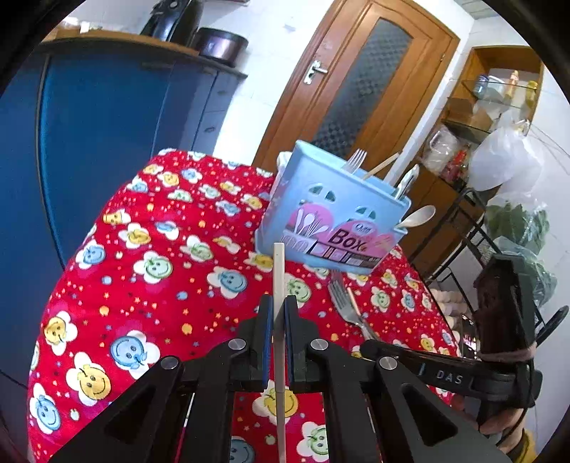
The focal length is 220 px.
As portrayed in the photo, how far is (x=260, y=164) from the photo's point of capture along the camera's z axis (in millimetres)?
1435

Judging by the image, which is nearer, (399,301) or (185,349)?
(185,349)

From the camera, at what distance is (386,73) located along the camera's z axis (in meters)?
0.96

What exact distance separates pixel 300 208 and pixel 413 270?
0.36 m

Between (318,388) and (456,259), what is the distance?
0.82 m

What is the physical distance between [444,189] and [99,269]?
120.7cm

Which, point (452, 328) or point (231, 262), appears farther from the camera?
point (452, 328)

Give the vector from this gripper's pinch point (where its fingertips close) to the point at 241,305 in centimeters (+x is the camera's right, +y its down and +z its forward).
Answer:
(-3.7, 2.3, 7.0)

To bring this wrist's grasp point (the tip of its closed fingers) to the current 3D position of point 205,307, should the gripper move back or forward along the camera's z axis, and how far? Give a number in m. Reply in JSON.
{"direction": "forward", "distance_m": 0.052}

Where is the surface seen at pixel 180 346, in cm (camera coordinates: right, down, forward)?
(-7.9, 8.0, 14.7)

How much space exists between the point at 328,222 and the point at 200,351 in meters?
0.19

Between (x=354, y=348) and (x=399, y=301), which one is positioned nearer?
(x=354, y=348)

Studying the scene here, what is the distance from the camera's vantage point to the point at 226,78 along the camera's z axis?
888 millimetres

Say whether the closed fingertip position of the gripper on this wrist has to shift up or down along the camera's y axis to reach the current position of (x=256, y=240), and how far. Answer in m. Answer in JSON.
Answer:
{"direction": "up", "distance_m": 0.040}

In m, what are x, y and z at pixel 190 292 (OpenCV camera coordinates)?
(-0.081, 0.043, 0.185)

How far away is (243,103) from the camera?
1188mm

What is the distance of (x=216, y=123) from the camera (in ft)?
3.79

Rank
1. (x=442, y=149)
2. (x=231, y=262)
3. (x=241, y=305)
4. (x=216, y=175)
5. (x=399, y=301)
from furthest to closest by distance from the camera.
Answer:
(x=442, y=149) → (x=216, y=175) → (x=399, y=301) → (x=231, y=262) → (x=241, y=305)

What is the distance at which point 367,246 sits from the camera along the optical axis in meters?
0.28

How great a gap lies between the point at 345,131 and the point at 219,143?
0.84 meters

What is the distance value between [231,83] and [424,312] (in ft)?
4.42

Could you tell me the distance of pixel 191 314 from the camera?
0.17m

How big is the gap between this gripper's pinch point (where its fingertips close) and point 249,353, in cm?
5.7

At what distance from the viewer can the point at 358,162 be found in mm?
247

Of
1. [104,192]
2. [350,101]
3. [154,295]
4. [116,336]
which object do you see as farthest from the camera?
[350,101]

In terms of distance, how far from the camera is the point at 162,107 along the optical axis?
1.829ft

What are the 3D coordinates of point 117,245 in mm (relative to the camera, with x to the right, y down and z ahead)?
(-169, 1, 183)
